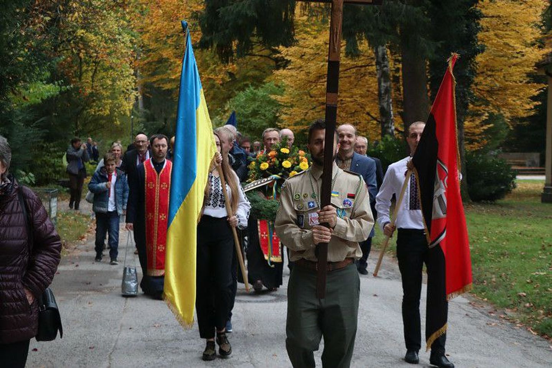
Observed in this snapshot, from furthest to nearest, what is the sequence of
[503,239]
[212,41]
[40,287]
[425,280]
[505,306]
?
1. [212,41]
2. [503,239]
3. [425,280]
4. [505,306]
5. [40,287]

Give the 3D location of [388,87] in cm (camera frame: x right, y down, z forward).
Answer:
(409, -351, 2789)

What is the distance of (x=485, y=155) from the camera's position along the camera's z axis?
35.1m

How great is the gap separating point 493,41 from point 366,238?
24812mm

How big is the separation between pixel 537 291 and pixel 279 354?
4955mm

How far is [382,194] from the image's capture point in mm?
7594

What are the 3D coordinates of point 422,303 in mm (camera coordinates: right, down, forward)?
(2005, 1634, 10469)

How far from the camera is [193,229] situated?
672cm

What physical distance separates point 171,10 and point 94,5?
1561 centimetres

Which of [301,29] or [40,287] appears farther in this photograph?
[301,29]

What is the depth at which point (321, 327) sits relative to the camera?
5.29 metres

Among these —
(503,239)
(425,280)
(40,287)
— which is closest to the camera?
(40,287)

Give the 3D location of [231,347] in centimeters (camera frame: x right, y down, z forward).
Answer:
(-44, 159, 741)

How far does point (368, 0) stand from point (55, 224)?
13.7m

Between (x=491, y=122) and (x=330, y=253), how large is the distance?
38.1 meters

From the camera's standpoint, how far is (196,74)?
23.5 feet

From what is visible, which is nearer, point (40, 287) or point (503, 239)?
point (40, 287)

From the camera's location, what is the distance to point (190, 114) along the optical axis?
22.9 ft

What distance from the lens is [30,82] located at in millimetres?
12500

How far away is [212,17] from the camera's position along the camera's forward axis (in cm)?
1923

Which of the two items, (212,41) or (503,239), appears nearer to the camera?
(503,239)

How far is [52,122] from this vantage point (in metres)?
32.3

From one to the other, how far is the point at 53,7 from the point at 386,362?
45.8ft
